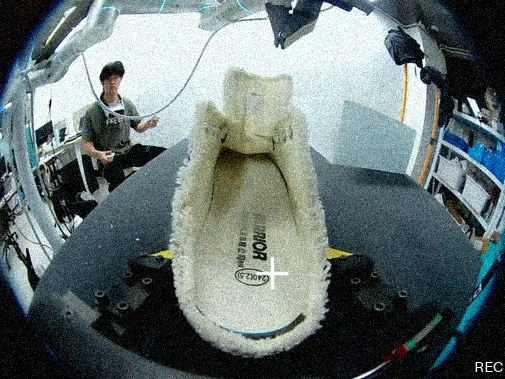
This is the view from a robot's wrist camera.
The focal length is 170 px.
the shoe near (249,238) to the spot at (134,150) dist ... 53.2 inches
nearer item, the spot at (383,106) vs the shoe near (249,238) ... the shoe near (249,238)
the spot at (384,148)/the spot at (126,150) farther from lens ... the spot at (126,150)
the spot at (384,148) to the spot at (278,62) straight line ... 53.1 inches
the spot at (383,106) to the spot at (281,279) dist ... 80.7 inches
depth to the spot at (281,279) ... 3.1 inches
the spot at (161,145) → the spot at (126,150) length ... 24.9 inches
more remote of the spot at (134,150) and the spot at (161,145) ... the spot at (161,145)
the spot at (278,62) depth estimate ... 45.8 inches
